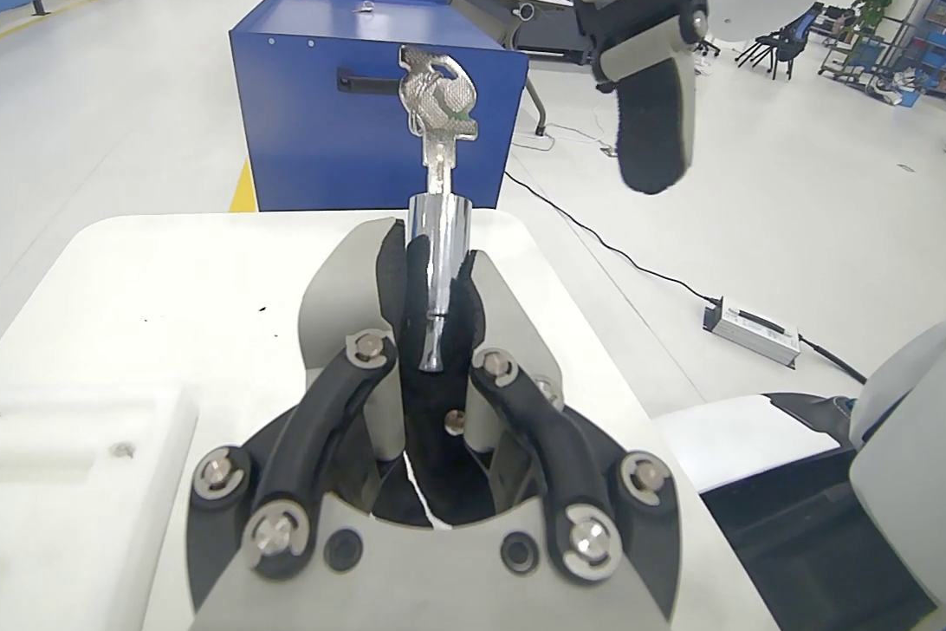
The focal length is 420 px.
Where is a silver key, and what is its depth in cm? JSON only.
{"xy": [437, 91], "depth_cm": 13.9}
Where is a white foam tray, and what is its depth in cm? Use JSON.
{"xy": [40, 498], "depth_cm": 24.5}
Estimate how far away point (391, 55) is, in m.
0.558
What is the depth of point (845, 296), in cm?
165.3
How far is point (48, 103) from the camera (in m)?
2.191
